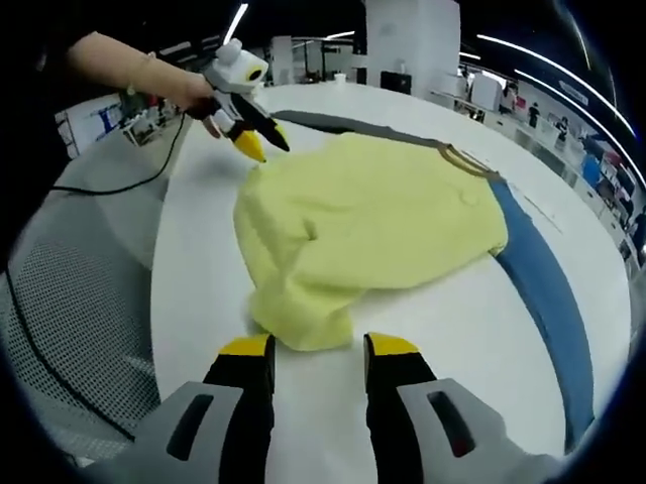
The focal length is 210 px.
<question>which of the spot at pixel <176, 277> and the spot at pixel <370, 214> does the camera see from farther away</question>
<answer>The spot at pixel <370, 214>.</answer>
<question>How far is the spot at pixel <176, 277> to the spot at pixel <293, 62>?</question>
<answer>Around 6.525 m.</answer>
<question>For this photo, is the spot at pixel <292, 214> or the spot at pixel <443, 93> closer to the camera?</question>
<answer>The spot at pixel <292, 214>.</answer>
